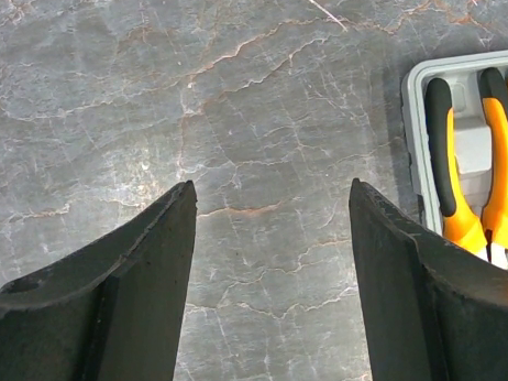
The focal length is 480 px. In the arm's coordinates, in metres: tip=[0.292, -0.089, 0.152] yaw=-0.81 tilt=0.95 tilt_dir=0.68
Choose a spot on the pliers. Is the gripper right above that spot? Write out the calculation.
Pliers: at (464, 231)
Where the gripper would land: (249, 180)
Error right in the picture ≈ 0.125 m
Error up in the picture ≈ -0.031 m
Picture right, in the arm's axes = (cos(yaw), sin(yaw)) = (cos(-0.81), sin(-0.81)) = (0.689, -0.724)
Picture up, in the arm's axes = (-sin(yaw), cos(yaw)) = (0.724, 0.689)
Move = error right × picture right + error up × picture up = 0.125 × (0.689, -0.724) + (-0.031) × (0.724, 0.689) = (0.064, -0.112) m
New position = tip + move = (0.292, -0.089) + (0.064, -0.112) = (0.356, -0.201) m
Length of the move = √(0.064² + (-0.112)²) = 0.129 m
Lined up (within 0.02 m)? 0.129 ≥ 0.02, so no
